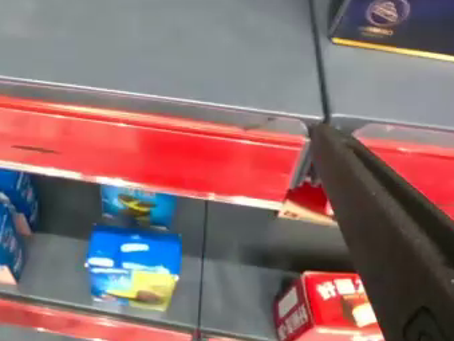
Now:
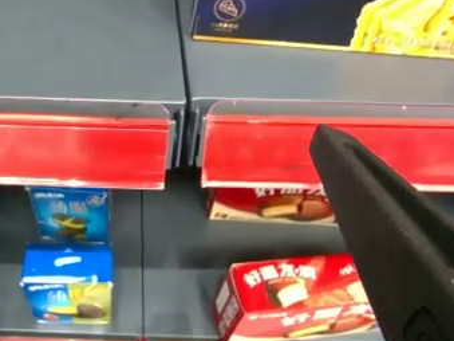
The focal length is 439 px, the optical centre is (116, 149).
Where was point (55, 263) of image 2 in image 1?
[122, 248]
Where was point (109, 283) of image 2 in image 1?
[174, 276]
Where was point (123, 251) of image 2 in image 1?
[186, 240]
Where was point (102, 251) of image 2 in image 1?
[171, 242]
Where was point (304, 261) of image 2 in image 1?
hidden
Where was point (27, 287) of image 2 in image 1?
[90, 269]
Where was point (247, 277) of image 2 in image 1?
[320, 288]
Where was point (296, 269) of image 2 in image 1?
hidden
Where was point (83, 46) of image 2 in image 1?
[206, 39]
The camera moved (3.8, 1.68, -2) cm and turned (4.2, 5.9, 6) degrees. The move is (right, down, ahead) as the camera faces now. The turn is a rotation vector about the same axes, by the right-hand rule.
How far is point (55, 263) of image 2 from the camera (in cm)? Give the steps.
In image 1: (122, 248)
Lens distortion: small
Corrected for the turn = (122, 248) rotated by (-4.2, -5.9, -6) degrees = (89, 284)
Shift in x = 89 − 55 = 34 px
Pixels from centre = 89 − 116 = -27 px
Depth = (focal length × move right − pixels from centre × move ahead) / shift = (439 × 3.8 − (-27) × (-2)) / 34 = (1668.2 − 54) / 34 = 1614.2 / 34 = 47.5 cm
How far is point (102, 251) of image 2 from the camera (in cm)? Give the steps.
In image 1: (171, 242)
Lens distortion: small
Corrected for the turn = (171, 242) rotated by (-4.2, -5.9, -6) degrees = (137, 271)
Shift in x = 137 − 102 = 35 px
Pixels from centre = 137 − 116 = 21 px
Depth = (focal length × move right − pixels from centre × move ahead) / shift = (439 × 3.8 − 21 × (-2)) / 35 = (1668.2 − (-42)) / 35 = 1710.2 / 35 = 48.9 cm
